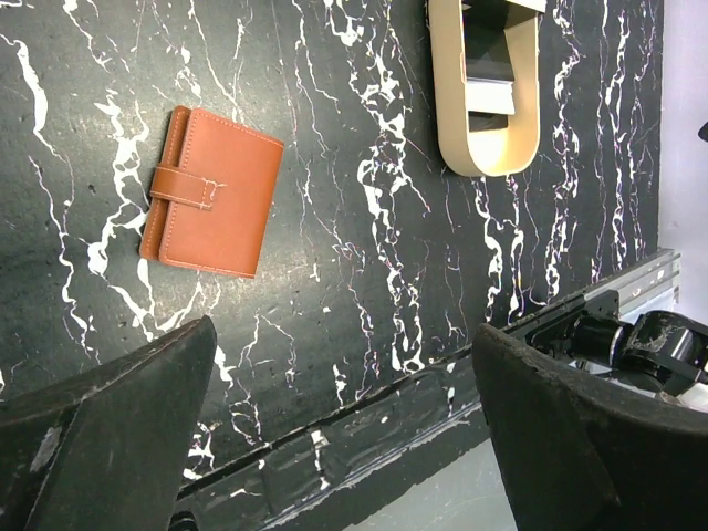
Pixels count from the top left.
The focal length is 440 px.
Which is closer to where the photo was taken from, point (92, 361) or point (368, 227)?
Should be point (92, 361).
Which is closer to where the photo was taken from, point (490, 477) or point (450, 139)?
Should be point (450, 139).
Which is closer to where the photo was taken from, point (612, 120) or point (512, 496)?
Should be point (512, 496).
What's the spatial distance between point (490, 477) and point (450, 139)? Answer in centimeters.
It comes to 41.3 centimeters.
